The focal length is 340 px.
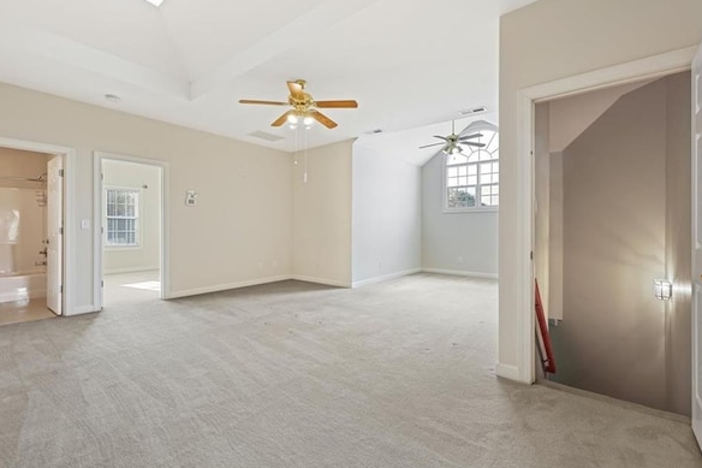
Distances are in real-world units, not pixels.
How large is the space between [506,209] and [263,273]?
17.2ft

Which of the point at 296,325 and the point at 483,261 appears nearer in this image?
the point at 296,325

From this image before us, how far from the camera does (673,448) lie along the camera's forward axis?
178 cm

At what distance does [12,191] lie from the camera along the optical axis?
528 centimetres

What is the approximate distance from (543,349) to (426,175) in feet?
20.2

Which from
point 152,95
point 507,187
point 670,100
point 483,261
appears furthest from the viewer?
point 483,261

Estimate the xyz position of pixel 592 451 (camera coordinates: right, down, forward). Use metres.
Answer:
(1.23, 1.11, 1.76)

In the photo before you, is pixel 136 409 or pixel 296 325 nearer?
pixel 136 409

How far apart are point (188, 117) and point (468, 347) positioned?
192 inches

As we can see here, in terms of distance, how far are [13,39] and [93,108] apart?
4.77ft

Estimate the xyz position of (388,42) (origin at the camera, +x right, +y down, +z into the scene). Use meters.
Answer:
(0.34, -1.72, 3.05)

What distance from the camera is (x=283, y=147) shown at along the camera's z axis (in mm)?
6891

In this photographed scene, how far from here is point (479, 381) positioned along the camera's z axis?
256 centimetres

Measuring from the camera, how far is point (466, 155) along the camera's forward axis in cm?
849

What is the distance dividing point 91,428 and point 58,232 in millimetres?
3523

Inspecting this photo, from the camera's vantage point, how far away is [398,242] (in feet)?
26.2

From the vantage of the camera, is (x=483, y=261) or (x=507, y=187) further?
(x=483, y=261)

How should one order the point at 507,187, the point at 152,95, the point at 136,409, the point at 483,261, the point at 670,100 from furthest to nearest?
the point at 483,261 → the point at 152,95 → the point at 670,100 → the point at 507,187 → the point at 136,409

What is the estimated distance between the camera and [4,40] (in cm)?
297

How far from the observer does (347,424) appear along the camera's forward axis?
2.00 metres

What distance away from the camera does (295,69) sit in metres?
3.51

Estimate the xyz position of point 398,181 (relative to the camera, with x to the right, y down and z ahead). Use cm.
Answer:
(112, -125, 802)

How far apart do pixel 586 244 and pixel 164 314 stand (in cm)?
533
